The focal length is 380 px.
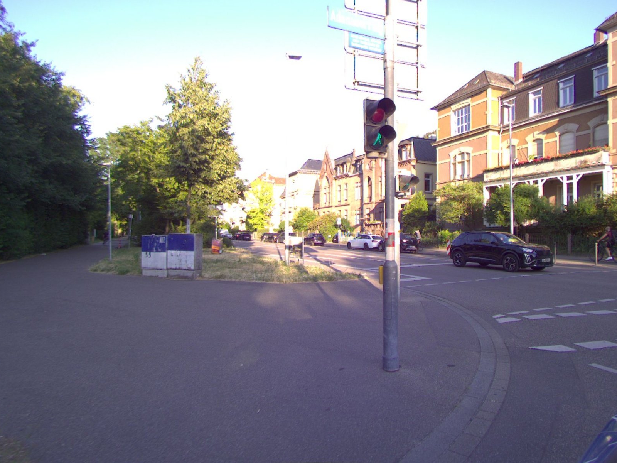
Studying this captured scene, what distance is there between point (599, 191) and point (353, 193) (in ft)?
115

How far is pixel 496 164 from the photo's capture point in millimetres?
32649

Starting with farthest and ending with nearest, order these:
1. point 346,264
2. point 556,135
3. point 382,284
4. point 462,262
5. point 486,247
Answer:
point 556,135
point 346,264
point 462,262
point 486,247
point 382,284

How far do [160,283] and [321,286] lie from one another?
450 centimetres

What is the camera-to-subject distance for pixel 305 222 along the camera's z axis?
64.0m

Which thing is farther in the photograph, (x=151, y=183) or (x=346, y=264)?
(x=151, y=183)

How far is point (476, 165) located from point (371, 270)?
25645mm

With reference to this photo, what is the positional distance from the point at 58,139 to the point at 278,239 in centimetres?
3394

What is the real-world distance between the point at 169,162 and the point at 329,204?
46039mm

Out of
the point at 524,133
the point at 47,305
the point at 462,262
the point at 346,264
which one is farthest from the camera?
the point at 524,133

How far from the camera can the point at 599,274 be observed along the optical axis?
1243 centimetres

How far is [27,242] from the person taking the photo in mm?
22578

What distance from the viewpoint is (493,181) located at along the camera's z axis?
1314 inches

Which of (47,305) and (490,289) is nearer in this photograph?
(47,305)

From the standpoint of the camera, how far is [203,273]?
12191 mm

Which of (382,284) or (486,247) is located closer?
(382,284)

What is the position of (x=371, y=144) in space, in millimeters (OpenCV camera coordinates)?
(657, -866, 3938)

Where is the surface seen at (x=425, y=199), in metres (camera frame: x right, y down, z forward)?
(13.38, -3.49, 43.25)

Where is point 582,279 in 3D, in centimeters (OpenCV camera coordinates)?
(816, 138, 1124)

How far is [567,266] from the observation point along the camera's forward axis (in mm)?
15745

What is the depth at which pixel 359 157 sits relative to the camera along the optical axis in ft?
190

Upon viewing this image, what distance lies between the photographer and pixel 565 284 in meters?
10.3

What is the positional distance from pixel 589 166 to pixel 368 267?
20.1 meters
